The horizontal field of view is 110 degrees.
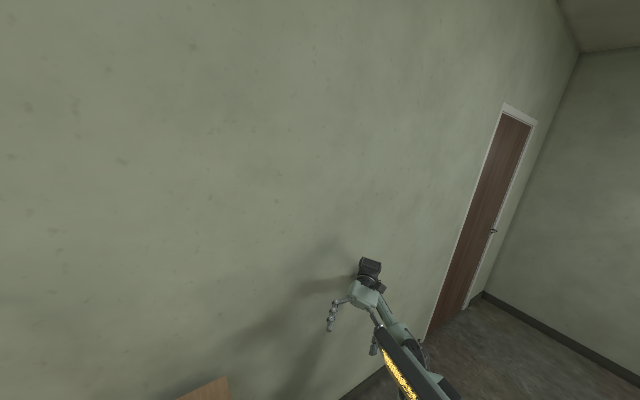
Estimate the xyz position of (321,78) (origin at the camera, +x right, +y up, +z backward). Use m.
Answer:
(0.005, 0.369, -0.687)

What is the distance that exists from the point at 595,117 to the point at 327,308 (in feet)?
9.476

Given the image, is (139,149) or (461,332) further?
(461,332)

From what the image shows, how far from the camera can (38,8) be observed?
1.200 ft

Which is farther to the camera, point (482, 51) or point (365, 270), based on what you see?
point (482, 51)

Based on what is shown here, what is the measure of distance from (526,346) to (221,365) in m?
2.841

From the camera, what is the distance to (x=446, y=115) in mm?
1139

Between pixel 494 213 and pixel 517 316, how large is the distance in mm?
1365

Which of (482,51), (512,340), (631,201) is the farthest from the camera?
(512,340)

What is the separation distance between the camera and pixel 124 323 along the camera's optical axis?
0.585m

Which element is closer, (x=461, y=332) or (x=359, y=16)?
(x=359, y=16)

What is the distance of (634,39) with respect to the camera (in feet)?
5.722

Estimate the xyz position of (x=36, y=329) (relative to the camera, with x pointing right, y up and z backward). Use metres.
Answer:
(-0.612, -0.280, -0.488)

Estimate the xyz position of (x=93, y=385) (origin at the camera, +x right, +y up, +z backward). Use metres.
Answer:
(-0.589, -0.483, -0.588)

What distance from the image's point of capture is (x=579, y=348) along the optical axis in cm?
217.8

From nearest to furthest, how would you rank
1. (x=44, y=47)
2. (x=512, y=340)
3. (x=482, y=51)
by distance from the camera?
(x=44, y=47)
(x=482, y=51)
(x=512, y=340)

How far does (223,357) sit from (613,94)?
11.149 feet

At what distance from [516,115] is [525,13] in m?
0.654

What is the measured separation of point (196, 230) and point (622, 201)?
320.2 cm

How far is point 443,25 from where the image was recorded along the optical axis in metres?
0.922

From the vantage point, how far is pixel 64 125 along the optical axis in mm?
421

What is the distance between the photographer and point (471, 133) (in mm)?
1352

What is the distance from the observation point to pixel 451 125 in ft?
3.923
